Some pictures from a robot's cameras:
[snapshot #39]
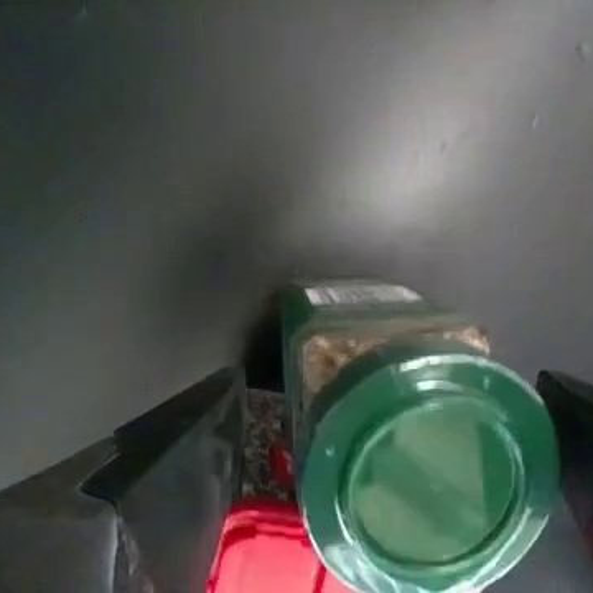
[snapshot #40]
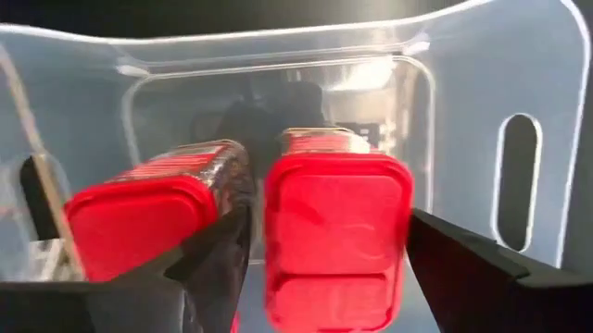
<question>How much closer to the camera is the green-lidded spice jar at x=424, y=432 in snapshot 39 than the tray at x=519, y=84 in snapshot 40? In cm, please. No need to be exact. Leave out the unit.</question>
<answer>9</answer>
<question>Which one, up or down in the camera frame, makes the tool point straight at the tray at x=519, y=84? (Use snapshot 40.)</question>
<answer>up</answer>
